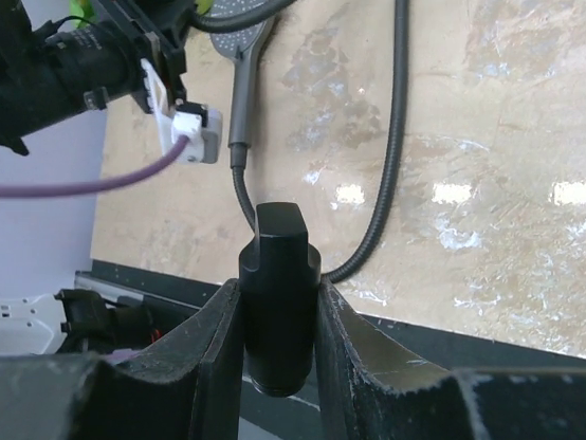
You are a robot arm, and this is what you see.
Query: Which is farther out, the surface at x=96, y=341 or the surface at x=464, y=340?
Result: the surface at x=96, y=341
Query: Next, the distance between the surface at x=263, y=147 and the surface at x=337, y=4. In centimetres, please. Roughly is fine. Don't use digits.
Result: eighteen centimetres
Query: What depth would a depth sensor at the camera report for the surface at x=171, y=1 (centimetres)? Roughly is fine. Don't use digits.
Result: thirty-seven centimetres
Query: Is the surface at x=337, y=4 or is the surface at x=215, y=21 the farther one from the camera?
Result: the surface at x=337, y=4
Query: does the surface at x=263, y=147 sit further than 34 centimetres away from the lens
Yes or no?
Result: yes
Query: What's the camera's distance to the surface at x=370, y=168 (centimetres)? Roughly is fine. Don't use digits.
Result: forty-three centimetres
